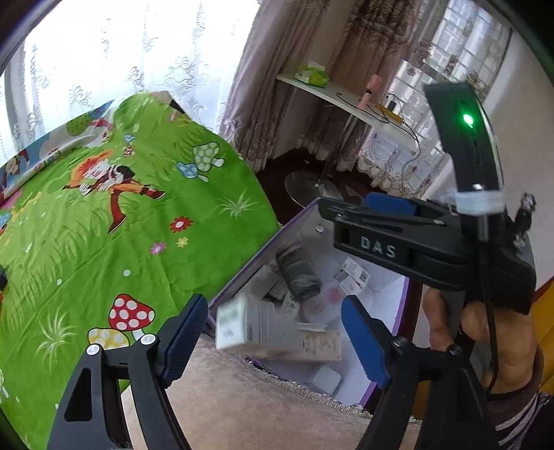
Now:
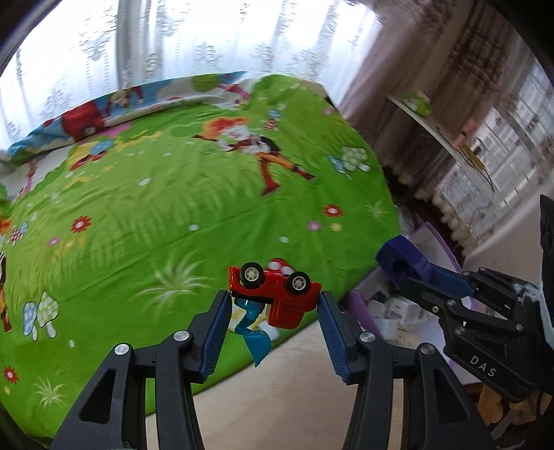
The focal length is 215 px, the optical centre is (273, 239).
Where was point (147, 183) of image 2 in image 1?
[30, 249]
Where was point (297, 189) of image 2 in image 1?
[143, 213]
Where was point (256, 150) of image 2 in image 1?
[110, 184]
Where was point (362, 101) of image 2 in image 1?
[248, 90]
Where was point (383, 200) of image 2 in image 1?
[246, 192]
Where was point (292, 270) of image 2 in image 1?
[135, 303]
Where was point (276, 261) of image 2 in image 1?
[120, 297]
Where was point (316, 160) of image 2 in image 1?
[167, 173]
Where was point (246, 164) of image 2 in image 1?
[99, 203]
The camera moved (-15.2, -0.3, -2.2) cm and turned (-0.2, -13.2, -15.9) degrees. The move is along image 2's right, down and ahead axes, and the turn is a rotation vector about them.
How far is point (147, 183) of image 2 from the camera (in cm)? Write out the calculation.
Same point in image 1: (30, 249)
Lens distortion: too large to triangulate
Depth by eye: about 28.4 cm
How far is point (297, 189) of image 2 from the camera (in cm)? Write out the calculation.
Same point in image 1: (143, 213)
Lens distortion: too large to triangulate
Depth by eye: about 34.4 cm
